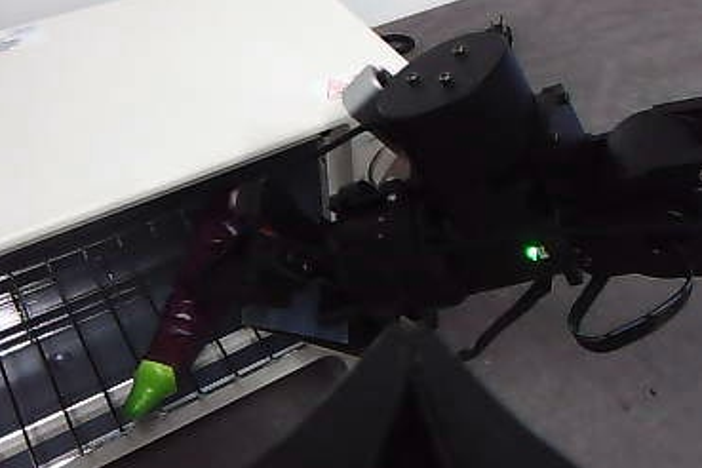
Which side of the oven at column 73, row 122 is the inner side, facing the eggplant at column 195, row 295, in the image, left or right?
Answer:
right
Scanning the photo from the right edge inward, does the oven at column 73, row 122 show up earlier than the eggplant at column 195, row 295?
Answer:
no
Plotting raw top-origin pixel (x, y) centers on a standard y-up chart, which point sits nearer the chart's bottom, the oven at column 73, row 122 or the eggplant at column 195, row 295?
Answer:
the oven
In pixel coordinates where y counts downward from the top row, which of the eggplant at column 195, row 295 or the oven at column 73, row 122 has the larger y value?
Answer:
the eggplant
